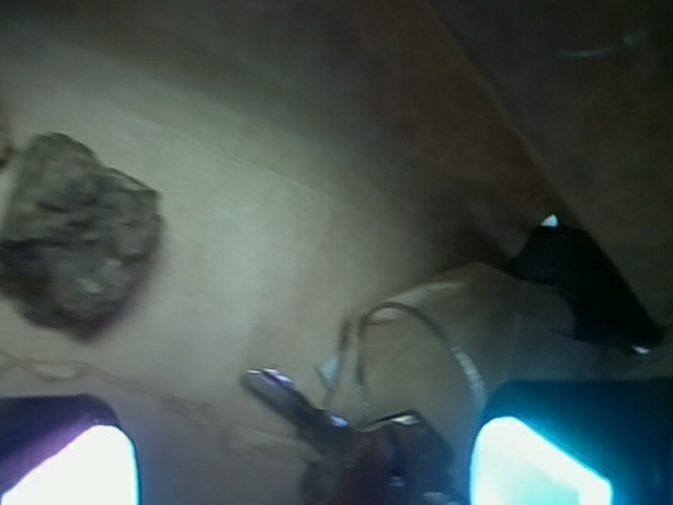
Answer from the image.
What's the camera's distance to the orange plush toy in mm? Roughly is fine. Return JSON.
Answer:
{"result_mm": null}
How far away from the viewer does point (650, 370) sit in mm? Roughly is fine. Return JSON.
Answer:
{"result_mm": 102}
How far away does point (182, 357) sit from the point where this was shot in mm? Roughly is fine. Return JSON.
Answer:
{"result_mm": 107}
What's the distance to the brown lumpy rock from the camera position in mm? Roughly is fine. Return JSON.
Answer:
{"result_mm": 77}
